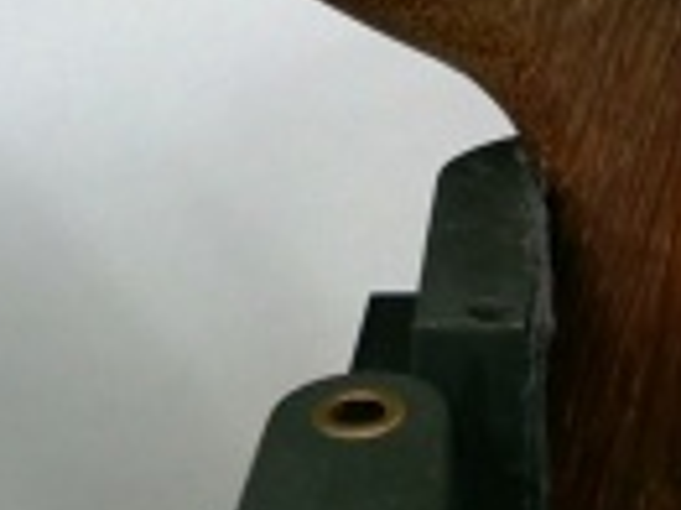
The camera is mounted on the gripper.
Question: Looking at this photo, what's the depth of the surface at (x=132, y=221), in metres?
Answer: Depth: 0.299 m.

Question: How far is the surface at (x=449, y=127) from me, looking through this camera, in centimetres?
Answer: I'd estimate 32.2 cm.

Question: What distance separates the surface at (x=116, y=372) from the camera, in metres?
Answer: About 0.257 m from the camera.

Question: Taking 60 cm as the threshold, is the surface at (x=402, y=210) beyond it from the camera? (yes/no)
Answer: no

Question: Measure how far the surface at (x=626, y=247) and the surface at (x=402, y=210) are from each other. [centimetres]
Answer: It's about 20.8 cm.

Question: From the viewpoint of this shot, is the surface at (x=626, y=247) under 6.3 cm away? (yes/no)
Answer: no

